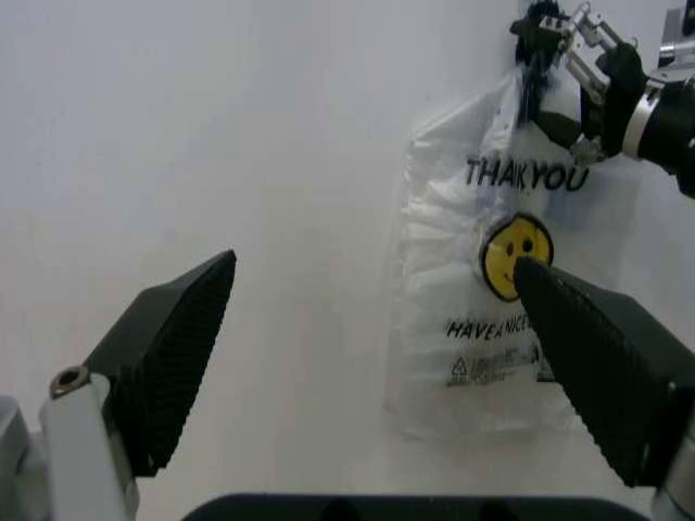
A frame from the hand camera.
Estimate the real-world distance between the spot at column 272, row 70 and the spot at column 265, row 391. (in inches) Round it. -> ~12 inches
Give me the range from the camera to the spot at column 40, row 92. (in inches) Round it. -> ~16 inches
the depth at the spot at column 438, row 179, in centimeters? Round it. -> ~44 centimeters
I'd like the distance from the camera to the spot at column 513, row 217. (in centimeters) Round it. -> ~44 centimeters
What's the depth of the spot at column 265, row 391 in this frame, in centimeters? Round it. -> ~49 centimeters
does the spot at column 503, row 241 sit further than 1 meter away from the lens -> no
